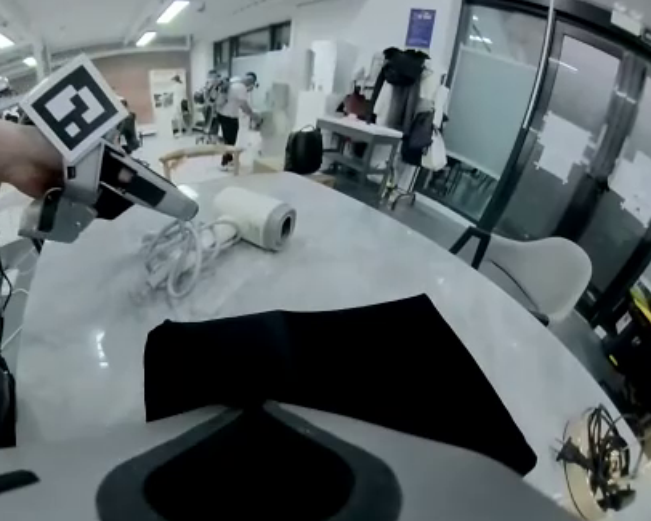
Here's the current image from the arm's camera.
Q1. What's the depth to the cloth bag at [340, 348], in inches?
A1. 9.6 in

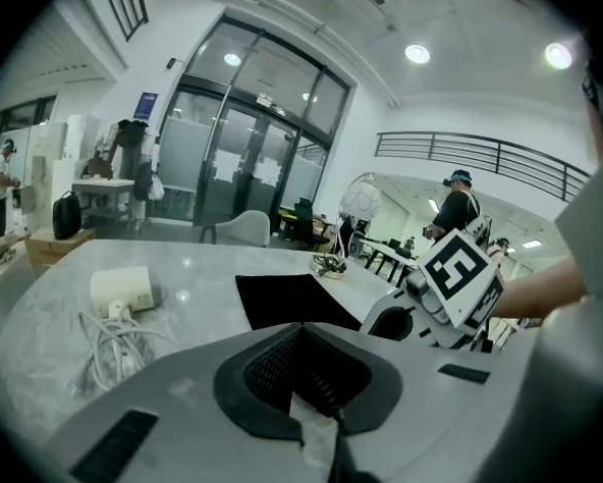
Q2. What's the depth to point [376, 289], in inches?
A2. 22.6 in

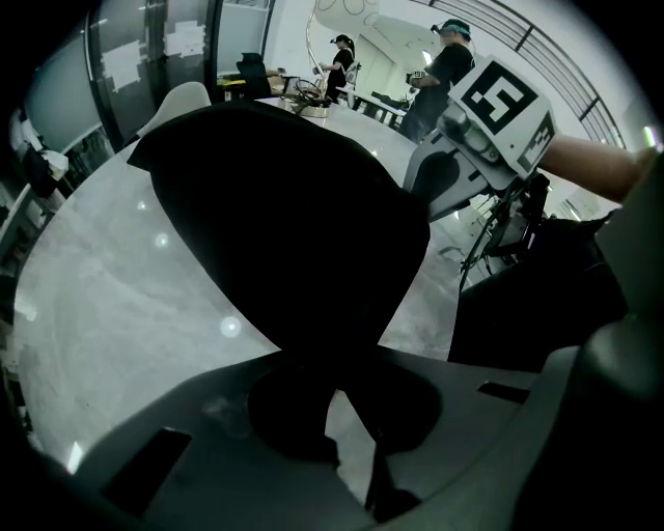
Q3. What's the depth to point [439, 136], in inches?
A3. 4.9 in

